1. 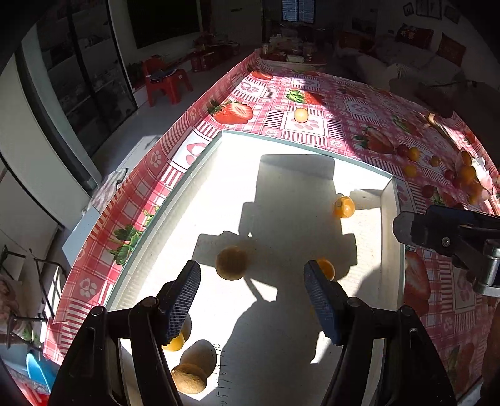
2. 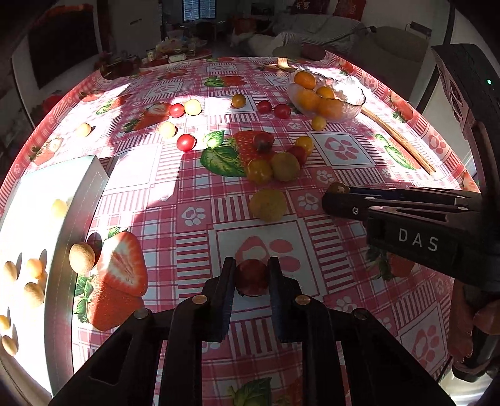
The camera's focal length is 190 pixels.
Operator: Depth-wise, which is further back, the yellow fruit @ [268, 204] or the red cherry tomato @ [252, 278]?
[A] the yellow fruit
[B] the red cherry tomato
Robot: A
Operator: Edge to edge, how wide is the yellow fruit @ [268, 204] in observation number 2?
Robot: 2.8 cm
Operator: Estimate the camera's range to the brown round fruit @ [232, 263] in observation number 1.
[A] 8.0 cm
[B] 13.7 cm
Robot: B
